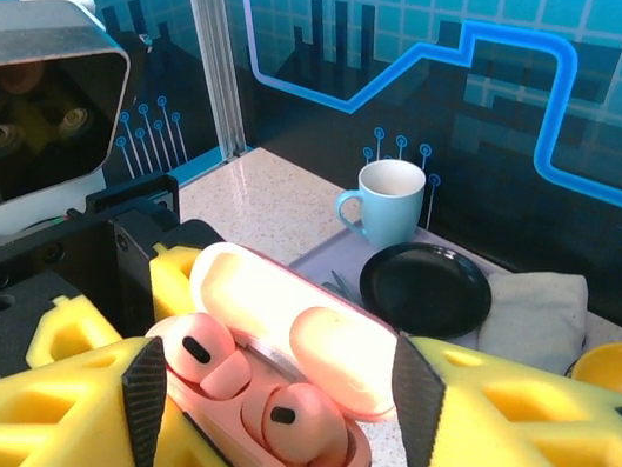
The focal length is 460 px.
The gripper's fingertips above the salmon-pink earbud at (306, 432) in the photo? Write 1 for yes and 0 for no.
1.
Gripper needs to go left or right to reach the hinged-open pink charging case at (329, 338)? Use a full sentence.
To center on the hinged-open pink charging case at (329, 338), the arm must translate right.
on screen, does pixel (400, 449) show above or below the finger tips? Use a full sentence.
Pixel (400, 449) appears below the finger tips in the frame.
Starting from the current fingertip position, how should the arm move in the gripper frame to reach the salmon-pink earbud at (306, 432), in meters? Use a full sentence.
The hand-frame displacement from the fingertips to the salmon-pink earbud at (306, 432) is 0.005m right, 0.011m down and 0.008m back.
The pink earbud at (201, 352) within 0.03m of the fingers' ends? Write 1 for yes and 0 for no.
1
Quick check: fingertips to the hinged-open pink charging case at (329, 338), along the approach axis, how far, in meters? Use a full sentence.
The fingertips would draw even with the hinged-open pink charging case at (329, 338) after a forward move of 0.010m.
